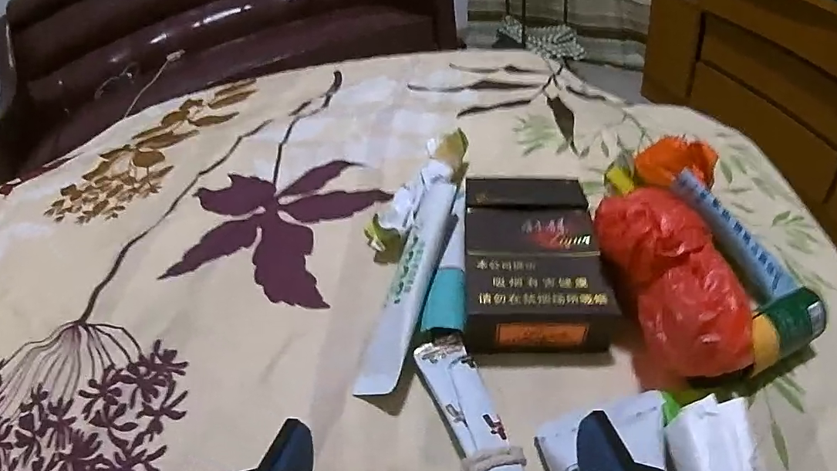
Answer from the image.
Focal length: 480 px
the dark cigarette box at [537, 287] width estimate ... 5.2 centimeters
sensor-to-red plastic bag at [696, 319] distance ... 13.3 centimeters
